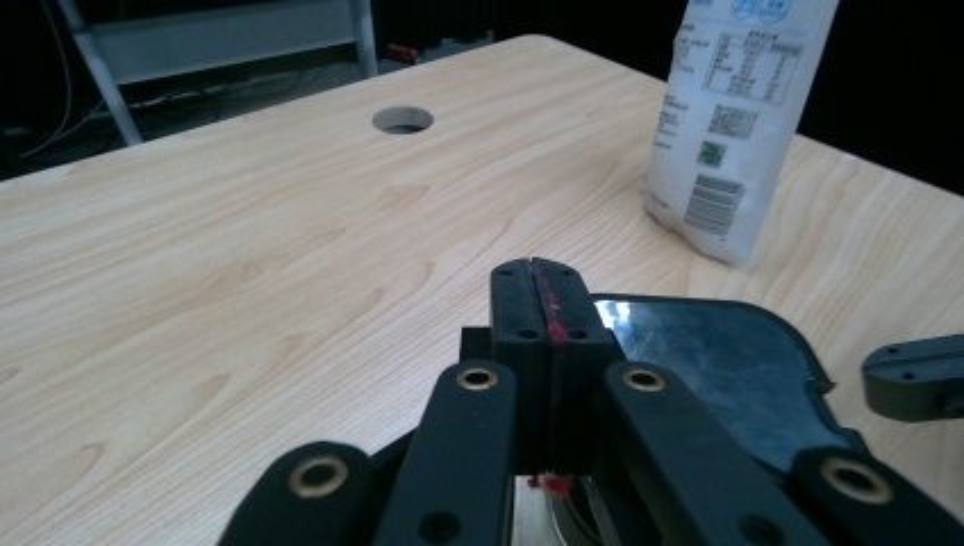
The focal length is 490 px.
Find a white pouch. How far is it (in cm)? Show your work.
Pixel: (749, 51)
Opposite edges: (667, 92), (791, 135)
Apparent size = sqrt((791 - 667)^2 + (135 - 92)^2) = 131 px
True size ≈ 6.7 cm
Distance from the camera = focal length * true size / apparent size = 490 * 6.7 / 131 = 25.1 cm
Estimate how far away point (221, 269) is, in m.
0.270
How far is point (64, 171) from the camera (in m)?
0.328
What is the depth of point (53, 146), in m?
1.410
